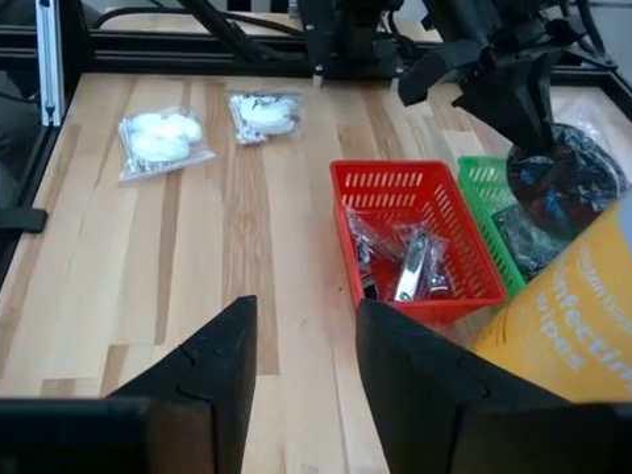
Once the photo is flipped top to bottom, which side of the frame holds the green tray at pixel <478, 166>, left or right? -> right
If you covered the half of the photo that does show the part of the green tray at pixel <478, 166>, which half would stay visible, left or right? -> left
